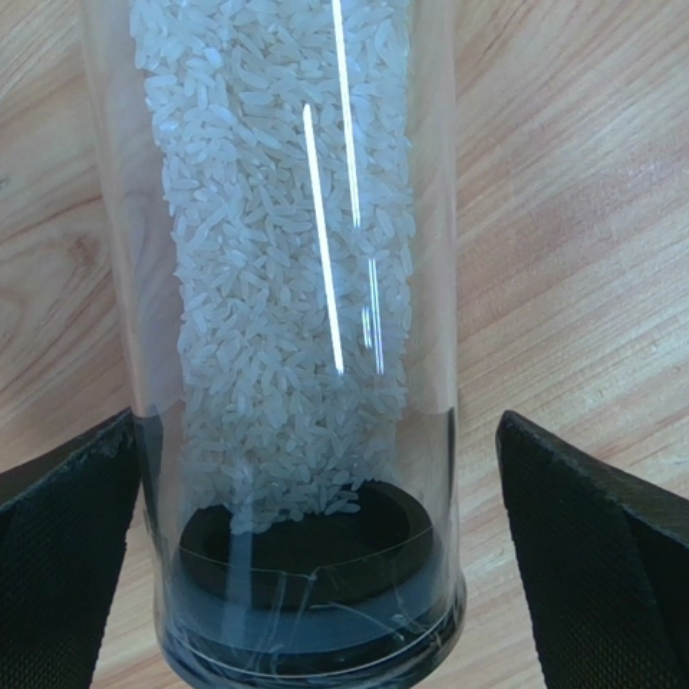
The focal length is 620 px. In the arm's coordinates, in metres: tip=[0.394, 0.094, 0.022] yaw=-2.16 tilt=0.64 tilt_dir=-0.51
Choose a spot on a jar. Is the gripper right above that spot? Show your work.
Jar: pixel (274, 101)
Where the gripper would land: (321, 426)
Offset right in the image ≈ -0.008 m
Offset up in the image ≈ 0.071 m
Image right, in the arm's axes = (cos(yaw), sin(yaw)) = (cos(-2.16), sin(-2.16)) = (-0.556, -0.831)
Image up, in the arm's axes = (-sin(yaw), cos(yaw)) = (0.831, -0.556)
Move = offset right · image right + offset up · image up = -0.008 · (-0.556, -0.831) + 0.071 · (0.831, -0.556) = (0.063, -0.033) m
Target = tip + move = (0.394, 0.094) + (0.063, -0.033) = (0.457, 0.061) m
Distance to move = √(0.063² + (-0.033)²) = 0.071 m
Lined up (within 0.02 m)? 0.071 ≥ 0.02, so no
